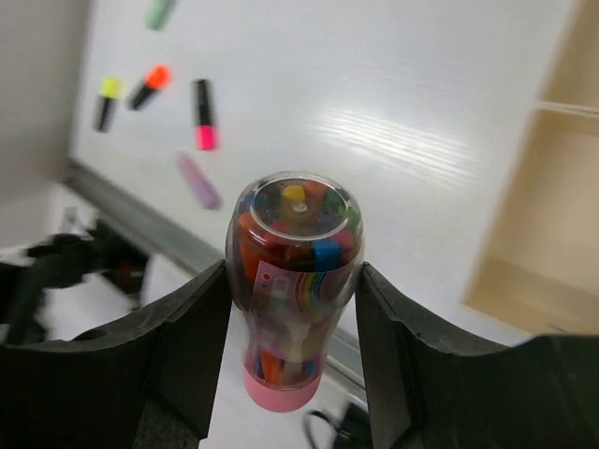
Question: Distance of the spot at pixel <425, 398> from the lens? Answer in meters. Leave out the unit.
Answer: 0.060

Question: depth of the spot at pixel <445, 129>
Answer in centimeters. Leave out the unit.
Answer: 36.8

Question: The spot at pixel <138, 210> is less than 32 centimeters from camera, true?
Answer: Nope.

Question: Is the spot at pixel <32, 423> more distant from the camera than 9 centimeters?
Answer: Nope.

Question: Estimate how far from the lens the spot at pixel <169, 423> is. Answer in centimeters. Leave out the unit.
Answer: 8.3

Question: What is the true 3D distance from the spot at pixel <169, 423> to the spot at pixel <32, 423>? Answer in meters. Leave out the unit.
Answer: 0.041

